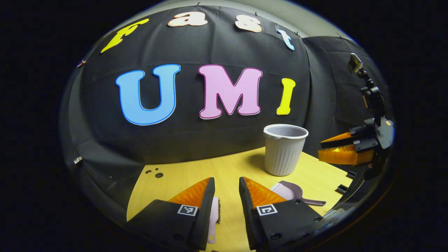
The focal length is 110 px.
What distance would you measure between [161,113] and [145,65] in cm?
26.0

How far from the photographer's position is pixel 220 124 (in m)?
0.551

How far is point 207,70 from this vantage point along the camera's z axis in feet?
1.384

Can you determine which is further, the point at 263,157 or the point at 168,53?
the point at 263,157

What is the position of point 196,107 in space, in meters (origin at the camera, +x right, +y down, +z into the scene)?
(-0.121, -0.104, 0.480)

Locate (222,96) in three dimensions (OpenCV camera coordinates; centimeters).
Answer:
(-0.6, -16.2, 49.0)

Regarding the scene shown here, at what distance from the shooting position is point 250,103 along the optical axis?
549mm

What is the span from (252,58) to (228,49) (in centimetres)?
14.2

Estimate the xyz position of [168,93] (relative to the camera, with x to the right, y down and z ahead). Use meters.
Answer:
(-0.233, -0.164, 0.406)

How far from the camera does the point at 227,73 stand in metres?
0.452

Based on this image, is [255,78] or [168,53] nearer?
[168,53]

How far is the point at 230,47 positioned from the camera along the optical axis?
1.308 ft

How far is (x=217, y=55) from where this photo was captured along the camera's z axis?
1.316 ft

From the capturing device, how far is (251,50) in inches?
17.13

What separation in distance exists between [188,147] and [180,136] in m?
0.083

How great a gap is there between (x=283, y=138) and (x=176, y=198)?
1.381ft

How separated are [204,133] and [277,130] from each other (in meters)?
0.382

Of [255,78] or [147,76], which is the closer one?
[147,76]

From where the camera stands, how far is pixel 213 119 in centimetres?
52.8

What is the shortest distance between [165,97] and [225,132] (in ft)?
1.141

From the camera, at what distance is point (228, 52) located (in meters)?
0.410
